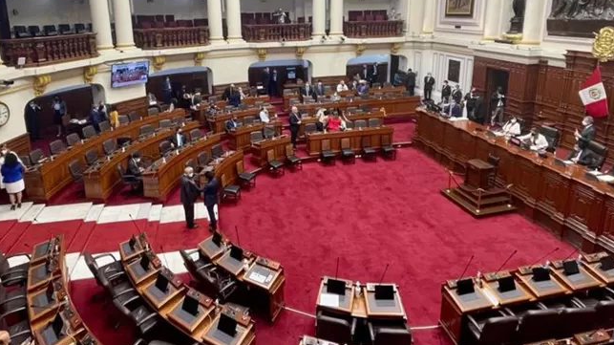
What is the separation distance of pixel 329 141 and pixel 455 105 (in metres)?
5.47

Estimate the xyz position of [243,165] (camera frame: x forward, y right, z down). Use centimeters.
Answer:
(1483, -204, -22)

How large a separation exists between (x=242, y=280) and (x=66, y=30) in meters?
16.4

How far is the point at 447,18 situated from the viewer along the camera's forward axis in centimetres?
2420

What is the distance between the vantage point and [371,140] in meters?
17.0

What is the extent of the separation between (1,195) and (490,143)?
1359 cm

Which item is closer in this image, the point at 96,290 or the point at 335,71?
the point at 96,290

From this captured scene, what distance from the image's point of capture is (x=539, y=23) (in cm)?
1829

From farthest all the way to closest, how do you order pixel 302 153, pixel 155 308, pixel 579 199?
pixel 302 153 → pixel 579 199 → pixel 155 308

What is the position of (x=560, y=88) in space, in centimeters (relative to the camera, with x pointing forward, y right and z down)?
(1755, 895, -301)

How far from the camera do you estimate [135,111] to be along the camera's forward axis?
18.7 metres

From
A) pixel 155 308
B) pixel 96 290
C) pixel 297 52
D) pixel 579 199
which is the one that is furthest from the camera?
pixel 297 52

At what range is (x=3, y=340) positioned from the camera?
18.5ft

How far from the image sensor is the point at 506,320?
277 inches

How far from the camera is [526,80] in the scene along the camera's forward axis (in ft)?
61.2

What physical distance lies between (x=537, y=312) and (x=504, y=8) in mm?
16019

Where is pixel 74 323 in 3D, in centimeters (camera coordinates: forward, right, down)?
(678, -342, 221)

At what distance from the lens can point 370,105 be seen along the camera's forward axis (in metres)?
21.2

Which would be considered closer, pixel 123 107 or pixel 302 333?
pixel 302 333

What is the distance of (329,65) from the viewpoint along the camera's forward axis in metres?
25.4

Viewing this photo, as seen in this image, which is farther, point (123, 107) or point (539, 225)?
point (123, 107)

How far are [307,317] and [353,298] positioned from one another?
1169 mm

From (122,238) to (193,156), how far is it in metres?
4.86
